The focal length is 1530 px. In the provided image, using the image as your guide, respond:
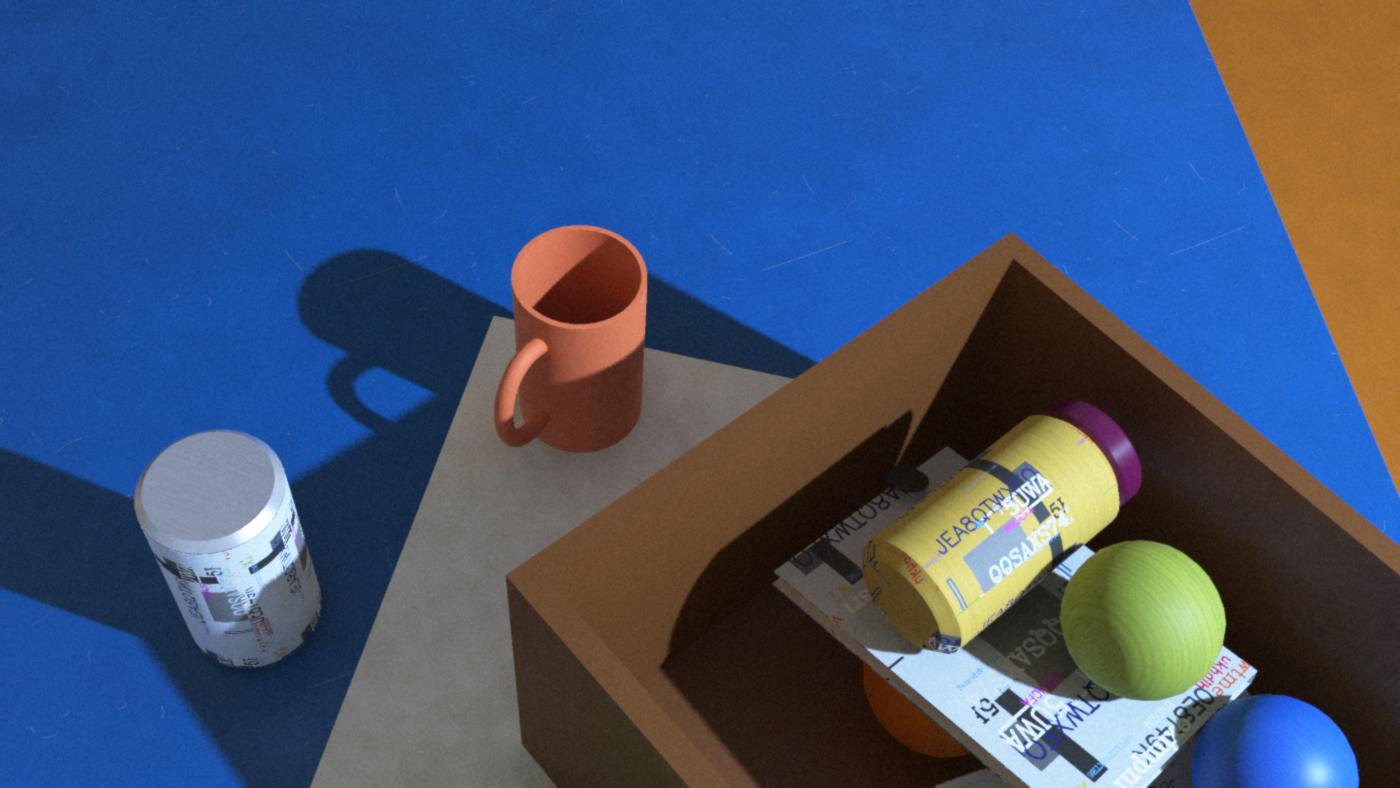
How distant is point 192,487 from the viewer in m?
0.682

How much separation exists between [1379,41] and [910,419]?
2.125 metres

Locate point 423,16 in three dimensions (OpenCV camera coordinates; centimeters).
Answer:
(-19.1, -26.0, 105.3)

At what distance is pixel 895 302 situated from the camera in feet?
3.040

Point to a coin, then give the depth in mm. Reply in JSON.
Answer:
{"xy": [906, 479], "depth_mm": 748}

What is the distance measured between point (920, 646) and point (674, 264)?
34.3 cm

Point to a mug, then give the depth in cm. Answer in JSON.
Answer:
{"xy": [575, 361], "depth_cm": 78.1}

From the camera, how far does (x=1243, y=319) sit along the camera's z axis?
934 millimetres

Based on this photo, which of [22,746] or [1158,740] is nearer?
[1158,740]

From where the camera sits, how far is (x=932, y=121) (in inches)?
40.17

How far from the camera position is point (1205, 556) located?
2.387 feet

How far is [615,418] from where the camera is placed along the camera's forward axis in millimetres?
833

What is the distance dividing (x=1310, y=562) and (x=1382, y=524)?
0.696 ft

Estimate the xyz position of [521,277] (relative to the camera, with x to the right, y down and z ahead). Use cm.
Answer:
(-9.3, -6.0, 79.3)

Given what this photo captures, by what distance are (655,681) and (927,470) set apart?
0.173 metres

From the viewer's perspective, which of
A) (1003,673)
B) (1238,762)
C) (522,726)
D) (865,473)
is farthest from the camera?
(865,473)

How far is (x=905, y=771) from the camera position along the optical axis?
74.8 centimetres

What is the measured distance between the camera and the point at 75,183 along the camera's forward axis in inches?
37.22

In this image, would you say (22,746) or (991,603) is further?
(22,746)
